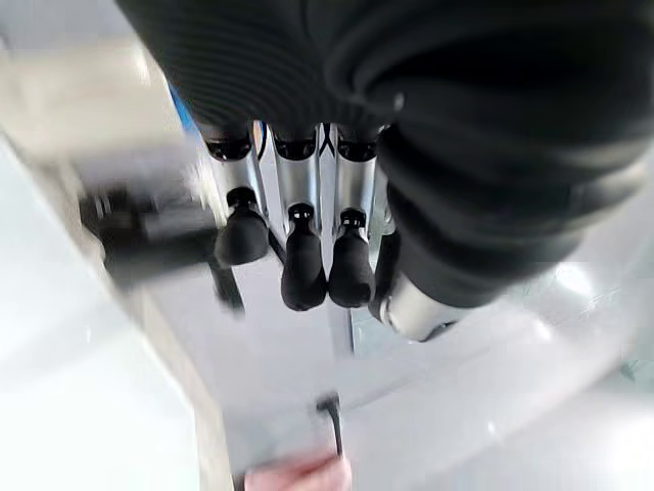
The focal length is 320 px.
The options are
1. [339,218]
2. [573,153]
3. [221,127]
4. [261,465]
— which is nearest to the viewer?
[573,153]

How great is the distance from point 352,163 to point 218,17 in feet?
0.229

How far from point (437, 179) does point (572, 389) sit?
5.338ft

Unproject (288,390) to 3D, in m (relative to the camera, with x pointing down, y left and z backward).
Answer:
(0.296, 0.104, -0.746)

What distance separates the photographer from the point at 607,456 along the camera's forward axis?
1.083 metres

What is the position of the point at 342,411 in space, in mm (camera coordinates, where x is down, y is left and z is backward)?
(419, -28, -905)

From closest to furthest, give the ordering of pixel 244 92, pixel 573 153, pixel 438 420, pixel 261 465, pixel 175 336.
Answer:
pixel 573 153
pixel 244 92
pixel 175 336
pixel 261 465
pixel 438 420

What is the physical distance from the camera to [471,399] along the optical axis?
3.725ft

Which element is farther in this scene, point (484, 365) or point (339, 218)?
point (484, 365)

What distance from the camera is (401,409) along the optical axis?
1.040m

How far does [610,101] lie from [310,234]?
0.109 metres

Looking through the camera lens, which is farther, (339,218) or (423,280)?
(339,218)

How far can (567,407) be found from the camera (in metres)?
1.241

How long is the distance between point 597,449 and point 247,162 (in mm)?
1537

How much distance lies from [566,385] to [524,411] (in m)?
0.225

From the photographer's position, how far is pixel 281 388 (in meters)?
0.729

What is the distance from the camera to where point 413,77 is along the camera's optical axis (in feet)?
0.158

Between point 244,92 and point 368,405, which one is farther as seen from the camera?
point 368,405

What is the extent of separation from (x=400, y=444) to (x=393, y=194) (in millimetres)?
1214

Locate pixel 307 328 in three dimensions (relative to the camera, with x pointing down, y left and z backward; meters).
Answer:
(0.136, 0.055, -0.667)

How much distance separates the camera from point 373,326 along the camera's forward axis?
770 millimetres

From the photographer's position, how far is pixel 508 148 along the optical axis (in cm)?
4.7

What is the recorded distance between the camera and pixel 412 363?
3.128ft
